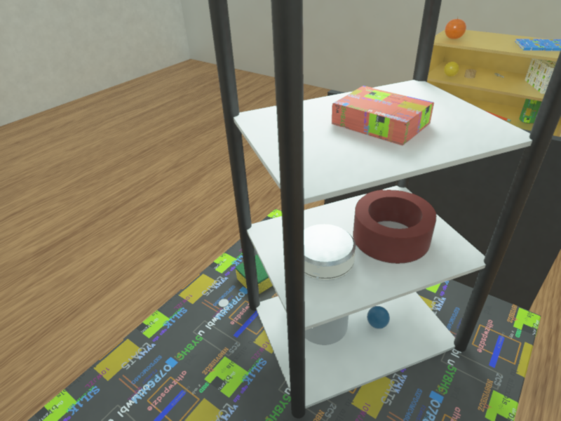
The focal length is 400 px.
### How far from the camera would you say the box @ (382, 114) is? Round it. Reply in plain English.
Approximately 0.44 meters.

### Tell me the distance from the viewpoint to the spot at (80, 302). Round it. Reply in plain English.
Somewhere near 1.59 meters.

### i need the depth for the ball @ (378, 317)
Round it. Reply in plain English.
Around 0.68 meters.

